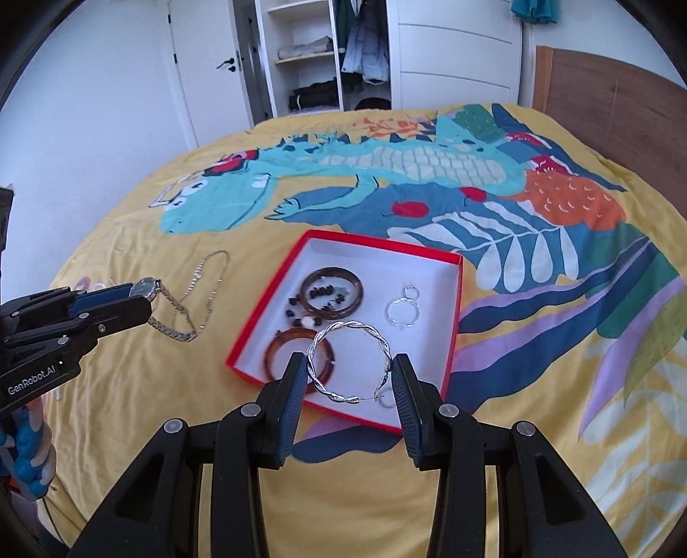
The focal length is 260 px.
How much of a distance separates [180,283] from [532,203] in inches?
25.10

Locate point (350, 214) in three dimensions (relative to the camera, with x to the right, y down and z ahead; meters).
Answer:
(0.002, -0.128, 0.418)

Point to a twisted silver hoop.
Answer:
(344,331)

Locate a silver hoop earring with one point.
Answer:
(402, 312)

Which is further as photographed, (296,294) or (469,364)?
(296,294)

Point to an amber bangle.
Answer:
(279, 350)

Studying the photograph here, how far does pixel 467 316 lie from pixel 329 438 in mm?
192

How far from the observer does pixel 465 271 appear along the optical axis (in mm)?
311

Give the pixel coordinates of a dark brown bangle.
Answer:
(332,293)

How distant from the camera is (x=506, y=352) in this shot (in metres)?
0.237

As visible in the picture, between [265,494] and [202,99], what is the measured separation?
238.6 cm

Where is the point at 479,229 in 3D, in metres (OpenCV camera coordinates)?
(0.202, -0.099, 0.368)

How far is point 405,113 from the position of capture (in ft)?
2.880

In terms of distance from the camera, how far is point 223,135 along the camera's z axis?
164.4cm

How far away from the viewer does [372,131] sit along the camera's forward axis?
0.739 m

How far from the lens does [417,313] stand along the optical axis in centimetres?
28.8

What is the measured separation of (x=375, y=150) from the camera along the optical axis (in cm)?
60.5

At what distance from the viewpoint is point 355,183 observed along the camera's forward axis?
0.488m

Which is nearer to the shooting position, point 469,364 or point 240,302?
point 469,364

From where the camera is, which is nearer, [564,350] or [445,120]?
[564,350]

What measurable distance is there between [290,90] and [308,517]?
1.882 meters
